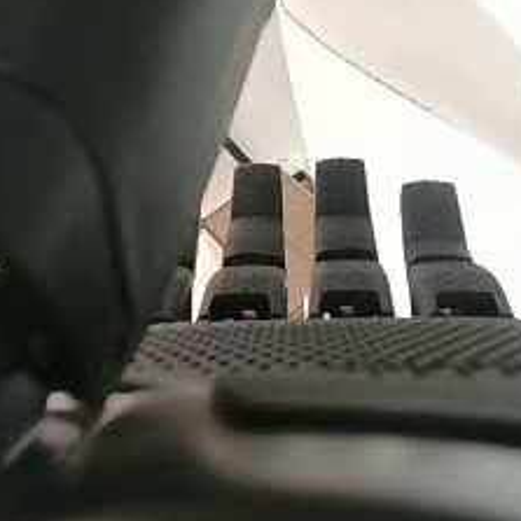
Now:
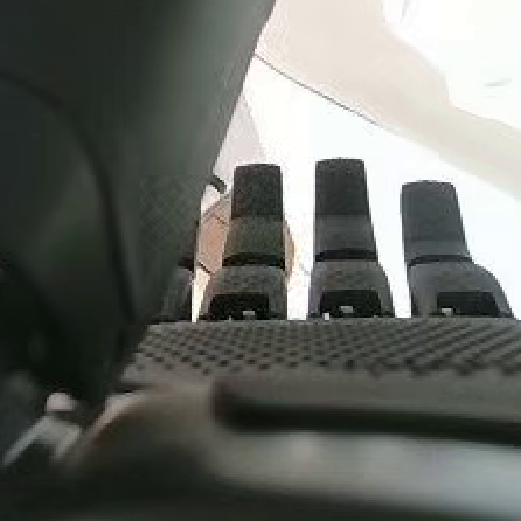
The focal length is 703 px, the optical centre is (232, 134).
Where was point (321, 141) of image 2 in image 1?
[374, 130]
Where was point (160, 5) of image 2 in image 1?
on the gripper
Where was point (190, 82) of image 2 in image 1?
on the gripper
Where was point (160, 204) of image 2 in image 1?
on the gripper
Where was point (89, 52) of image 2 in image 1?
on the gripper
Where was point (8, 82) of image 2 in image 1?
on the gripper
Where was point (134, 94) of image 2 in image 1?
on the gripper
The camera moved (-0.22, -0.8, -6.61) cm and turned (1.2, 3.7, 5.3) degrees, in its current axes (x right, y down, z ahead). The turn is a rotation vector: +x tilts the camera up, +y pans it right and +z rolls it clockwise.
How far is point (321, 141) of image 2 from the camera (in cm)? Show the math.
Same point in image 1: (374, 130)
Lens distortion: small
Corrected for the turn = (374, 130) rotated by (-1.2, -3.7, -5.3) degrees = (327, 134)
Disparity in y = 134 - 141 = -7 px, too small to triangulate
Estimated depth ≈ 80.2 cm
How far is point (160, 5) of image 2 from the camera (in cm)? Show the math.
Same point in image 1: it moves with the camera, so can't triangulate
Estimated depth ≈ 6.0 cm
